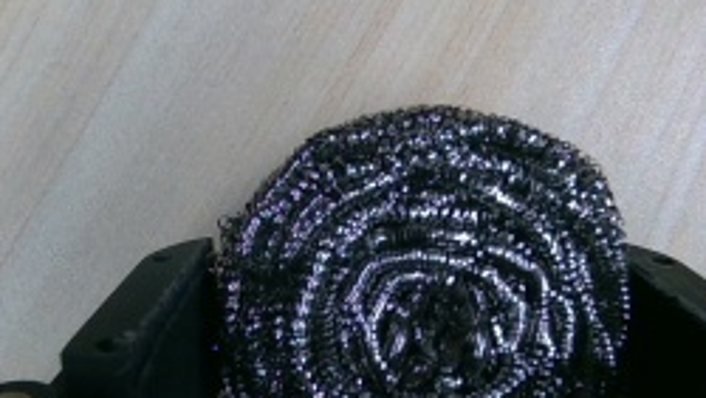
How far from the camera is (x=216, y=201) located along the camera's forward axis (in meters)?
0.114

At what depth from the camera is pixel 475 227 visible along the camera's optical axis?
3.10 inches

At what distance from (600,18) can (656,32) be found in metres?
0.012

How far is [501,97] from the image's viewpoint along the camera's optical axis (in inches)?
4.70

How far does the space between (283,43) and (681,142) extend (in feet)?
0.260

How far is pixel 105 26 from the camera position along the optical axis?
11.7 centimetres

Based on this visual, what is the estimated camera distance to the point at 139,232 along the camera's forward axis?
0.113 metres

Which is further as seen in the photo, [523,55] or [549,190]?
[523,55]

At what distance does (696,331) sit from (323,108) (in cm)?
7.3

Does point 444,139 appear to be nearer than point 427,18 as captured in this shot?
Yes

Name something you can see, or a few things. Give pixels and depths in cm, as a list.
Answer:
- scourer (425, 314): 7.8 cm

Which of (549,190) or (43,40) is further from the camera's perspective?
(43,40)

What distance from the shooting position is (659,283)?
3.28 inches

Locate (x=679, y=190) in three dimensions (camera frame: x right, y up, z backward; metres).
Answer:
(0.063, 0.002, -0.119)

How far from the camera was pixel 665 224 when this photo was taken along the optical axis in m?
0.118

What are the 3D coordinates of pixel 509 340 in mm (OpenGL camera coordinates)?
(20, -18, -79)

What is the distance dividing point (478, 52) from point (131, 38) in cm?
6.6

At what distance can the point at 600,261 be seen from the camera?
0.081m
